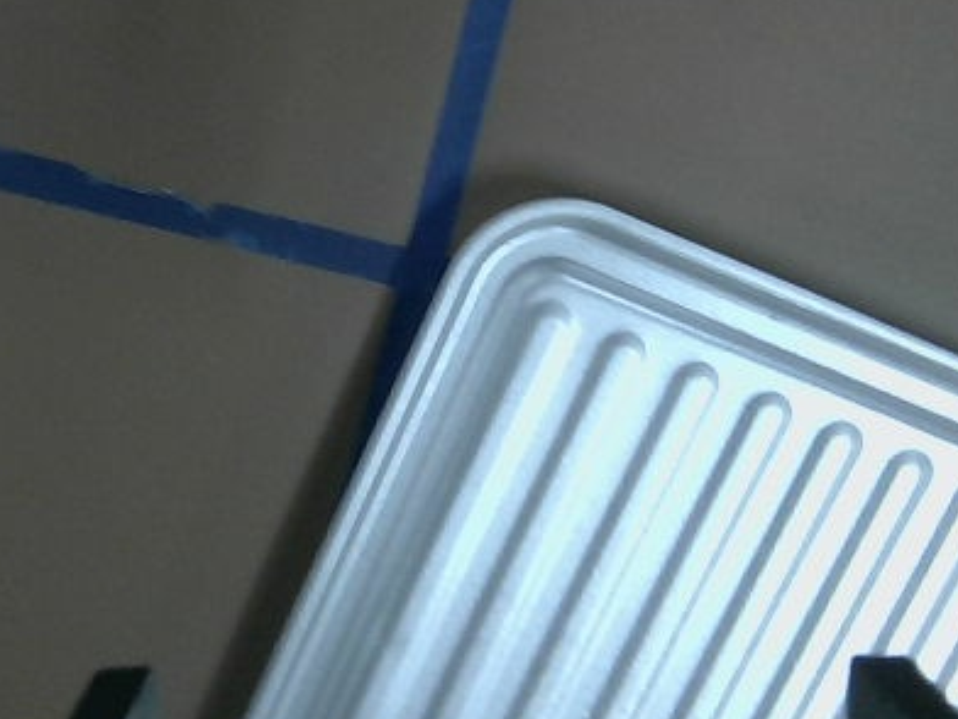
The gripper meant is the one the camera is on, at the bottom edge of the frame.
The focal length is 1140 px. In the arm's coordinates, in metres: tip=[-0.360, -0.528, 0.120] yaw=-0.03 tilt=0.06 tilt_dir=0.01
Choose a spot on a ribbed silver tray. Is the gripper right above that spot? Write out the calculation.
Ribbed silver tray: pixel (663, 485)
Going straight down, the gripper lands at: (430, 460)
Gap right in the picture ≈ 0.058 m
Gap up in the picture ≈ -0.008 m
Picture right, in the arm's axes = (cos(yaw), sin(yaw)) = (cos(-0.03), sin(-0.03)) = (1.000, -0.030)
Picture up, in the arm's axes = (-sin(yaw), cos(yaw)) = (0.030, 1.000)
Move = gap right × picture right + gap up × picture up = 0.058 × (1.000, -0.030) + (-0.008) × (0.030, 1.000) = (0.058, -0.010) m
New position = tip + move = (-0.360, -0.528) + (0.058, -0.010) = (-0.302, -0.538) m
Length of the move = √(0.058² + (-0.010)²) = 0.059 m
Lined up (within 0.02 m)? 0.059 ≥ 0.02, so no
